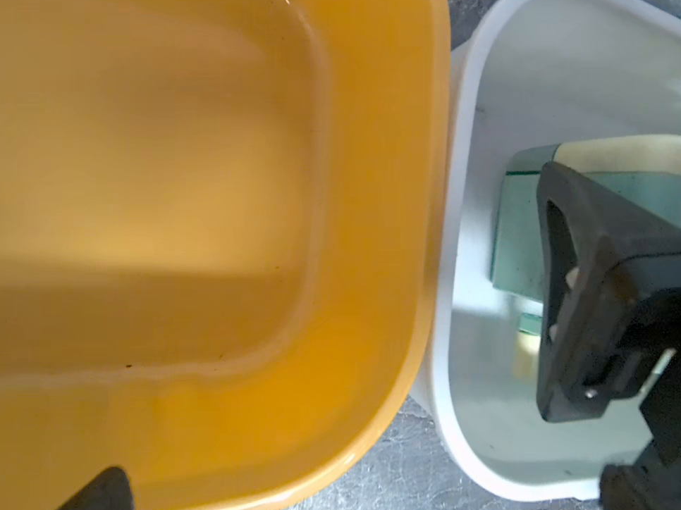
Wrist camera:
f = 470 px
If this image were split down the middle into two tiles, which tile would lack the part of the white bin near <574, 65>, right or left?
left

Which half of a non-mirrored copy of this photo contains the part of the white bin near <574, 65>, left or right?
right

